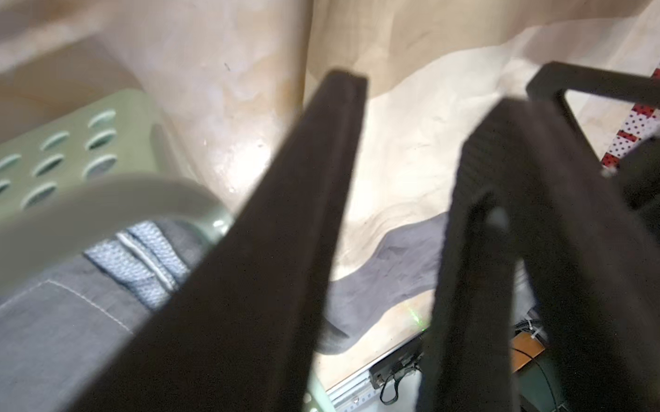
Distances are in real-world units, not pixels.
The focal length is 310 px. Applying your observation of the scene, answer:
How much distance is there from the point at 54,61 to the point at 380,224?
21.6cm

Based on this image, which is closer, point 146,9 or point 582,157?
point 582,157

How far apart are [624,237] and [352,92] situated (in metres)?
0.06

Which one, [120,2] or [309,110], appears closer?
[309,110]

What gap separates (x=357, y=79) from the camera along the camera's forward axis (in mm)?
88

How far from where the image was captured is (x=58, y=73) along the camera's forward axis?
4.63 inches

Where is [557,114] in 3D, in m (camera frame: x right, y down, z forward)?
(0.054, -0.020, 0.083)

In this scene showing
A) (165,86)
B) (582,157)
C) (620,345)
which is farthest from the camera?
(165,86)

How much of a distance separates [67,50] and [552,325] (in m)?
0.17

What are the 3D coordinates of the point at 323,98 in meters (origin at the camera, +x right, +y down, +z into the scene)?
(-0.002, -0.025, 0.081)

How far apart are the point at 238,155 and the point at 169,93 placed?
0.152 ft

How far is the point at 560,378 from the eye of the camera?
59 mm

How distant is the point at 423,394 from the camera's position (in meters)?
0.08

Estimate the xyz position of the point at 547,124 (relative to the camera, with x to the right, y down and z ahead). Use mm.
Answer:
(50, -17, 80)

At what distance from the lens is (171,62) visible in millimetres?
142

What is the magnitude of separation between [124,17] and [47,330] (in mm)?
131

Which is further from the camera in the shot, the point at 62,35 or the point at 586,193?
the point at 62,35

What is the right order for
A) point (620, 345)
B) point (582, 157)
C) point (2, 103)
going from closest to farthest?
point (620, 345)
point (582, 157)
point (2, 103)

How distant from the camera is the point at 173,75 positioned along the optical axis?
145 mm

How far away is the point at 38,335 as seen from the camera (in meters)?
0.12

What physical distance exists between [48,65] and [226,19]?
76 mm

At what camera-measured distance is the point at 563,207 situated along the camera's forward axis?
66 mm

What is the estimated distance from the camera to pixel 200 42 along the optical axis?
147 millimetres
